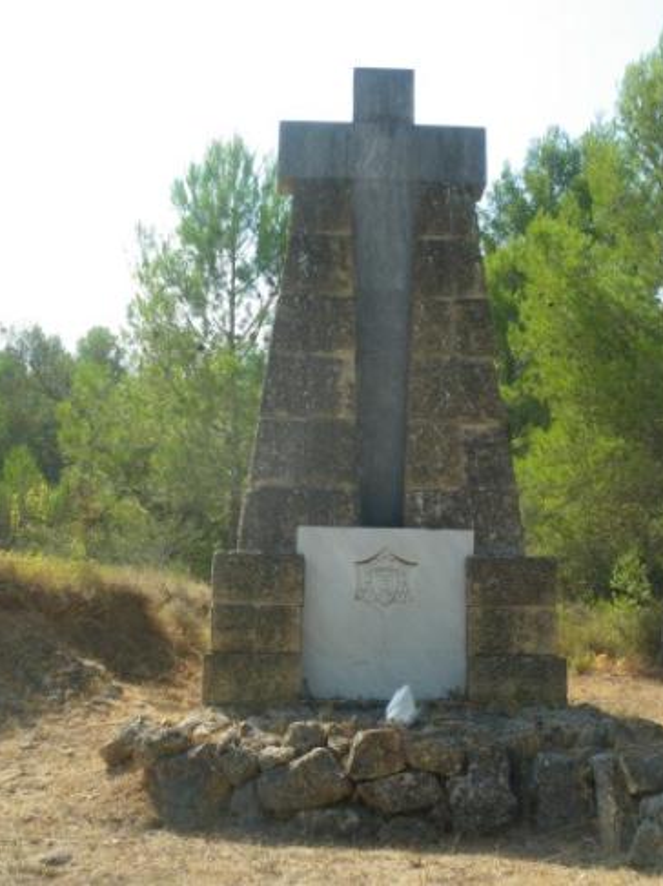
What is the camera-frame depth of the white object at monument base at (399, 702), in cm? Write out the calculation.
Opposite edges: (402, 684), (402, 726)
Actual size across the line of sight ≈ 24.6 cm
Size in pixels = 726 - 684 = 42 px
Focal length ≈ 1120 px
Depth = focal length × actual size / size in pixels = 1120 × 24.6 / 42 = 656.0 cm
